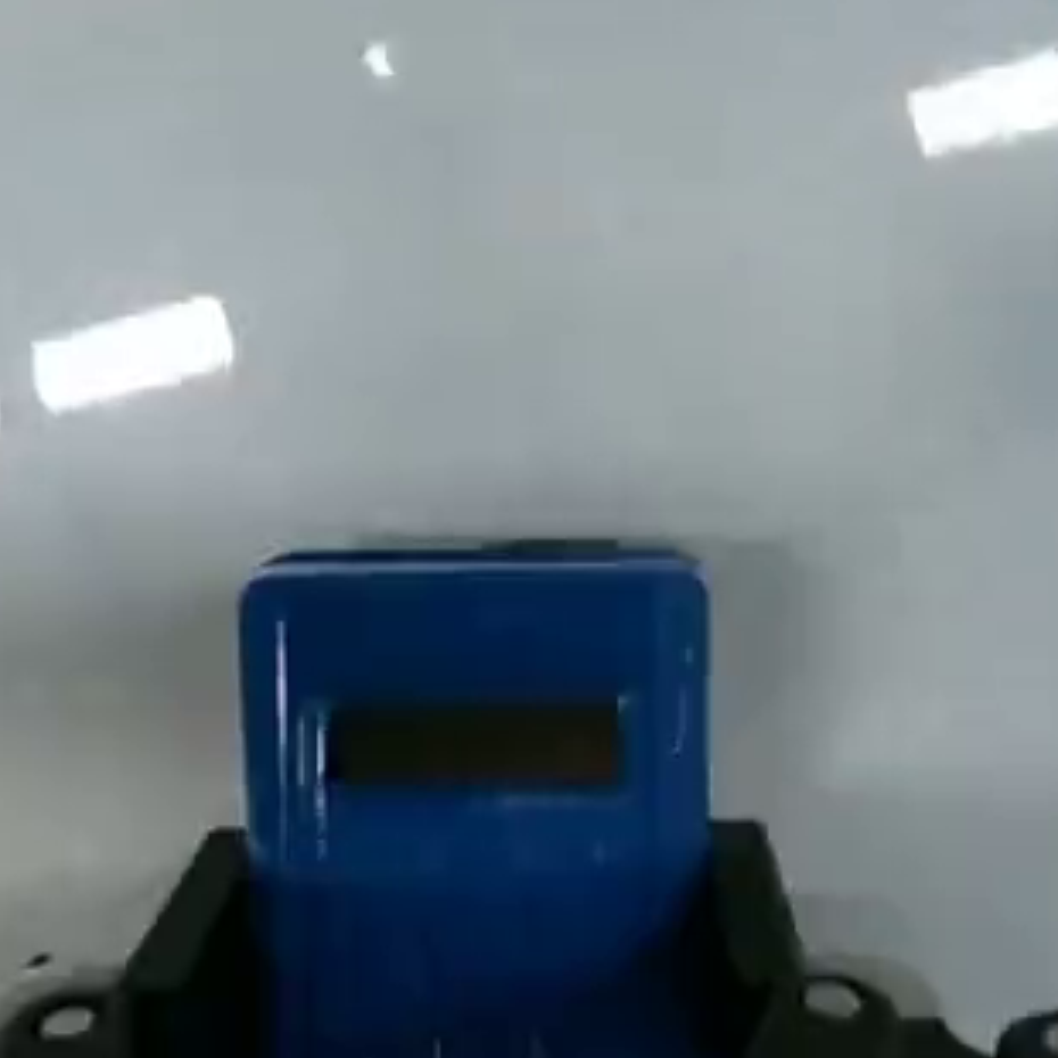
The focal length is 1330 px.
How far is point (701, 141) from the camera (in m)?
0.167
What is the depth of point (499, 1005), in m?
0.133
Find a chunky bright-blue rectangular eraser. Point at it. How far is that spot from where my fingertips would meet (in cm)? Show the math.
Where the fingertips would meet: pixel (495, 871), depth ≈ 15.6 cm
Chunky bright-blue rectangular eraser: pixel (476, 725), depth ≈ 13.4 cm
Forward = object depth − fingertip depth = 13.4 − 15.6 = -2.2 cm
Right of the fingertips ≈ -0.1 cm
Down from the fingertips ≈ -2.2 cm
Straight-line distance = √(forward² + right² + down²) = √((-2.2)² + (-0.1)² + (-2.2)²) = 3.1 cm
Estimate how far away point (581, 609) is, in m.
0.134
